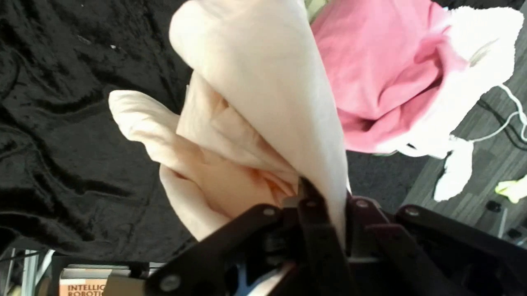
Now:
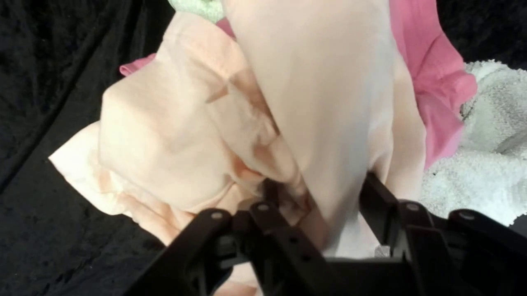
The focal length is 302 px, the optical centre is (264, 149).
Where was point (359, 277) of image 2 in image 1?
on the gripper
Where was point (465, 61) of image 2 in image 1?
[441, 4]
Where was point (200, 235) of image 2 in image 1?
on the gripper
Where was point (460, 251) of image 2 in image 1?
on the gripper
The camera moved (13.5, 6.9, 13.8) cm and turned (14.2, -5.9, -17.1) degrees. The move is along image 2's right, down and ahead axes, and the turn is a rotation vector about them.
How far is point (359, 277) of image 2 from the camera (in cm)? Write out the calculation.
In image 1: it moves with the camera, so can't triangulate
Estimated depth ≈ 8.8 cm
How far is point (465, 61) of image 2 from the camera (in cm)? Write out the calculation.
In image 1: (441, 4)
Lens distortion: small
Without the rotation = (441, 4) rotated by (-14.2, 5.9, 17.1) degrees = (497, 141)
Disparity in y = 141 - 61 = 80 px
Pixels from centre = 141 - 149 = -8 px
Depth = (focal length * move down - pixels from centre * move ahead) / disparity = (302 * 6.9 - (-8) * 13.8) / 80 = (2083.8 - (-110.4)) / 80 = 2194.2 / 80 = 27.4 cm
